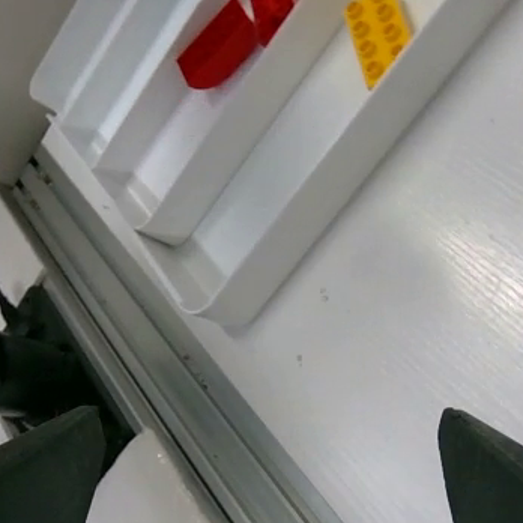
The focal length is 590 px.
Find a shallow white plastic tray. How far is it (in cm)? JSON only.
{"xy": [326, 104], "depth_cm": 37.6}
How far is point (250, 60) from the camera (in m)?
0.423
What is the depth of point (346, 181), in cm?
33.8
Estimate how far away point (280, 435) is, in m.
0.353
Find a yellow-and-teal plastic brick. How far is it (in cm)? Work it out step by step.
Pixel: (379, 29)
Opposite edges: (355, 45), (409, 27)
Span in pixels = √((409 − 355)² + (45 − 27)²) = 57 px
True span ≈ 3.3 cm
Distance from the camera = focal length × true span ÷ span in pixels = 590 × 3.3 ÷ 57 = 34.2 cm
